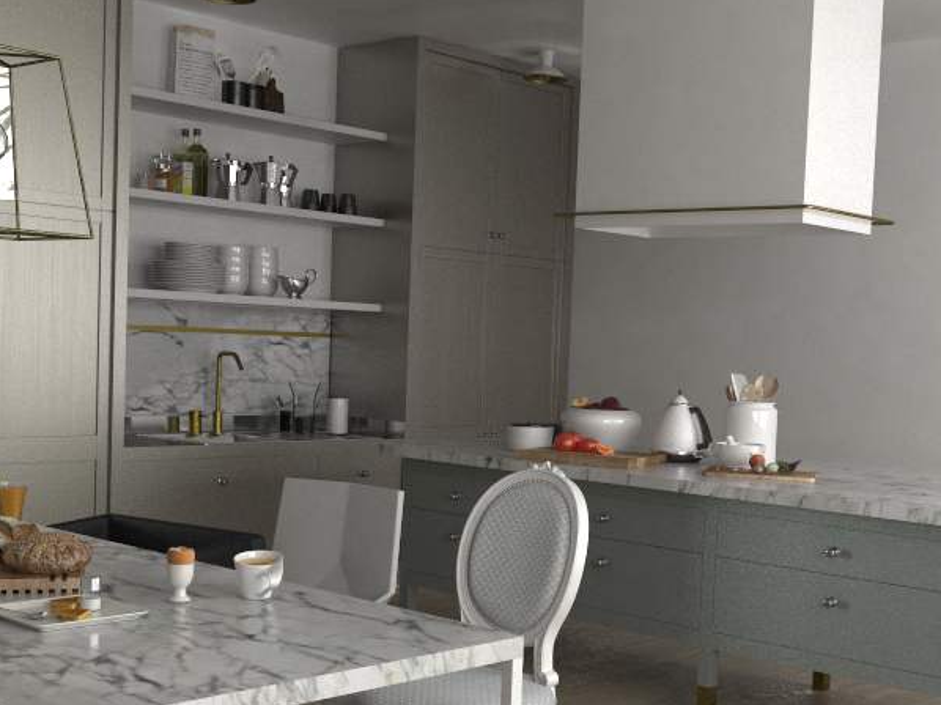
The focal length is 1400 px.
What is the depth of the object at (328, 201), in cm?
604.0
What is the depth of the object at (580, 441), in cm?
442.3
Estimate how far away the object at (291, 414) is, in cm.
604.3
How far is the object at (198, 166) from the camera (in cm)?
556.5
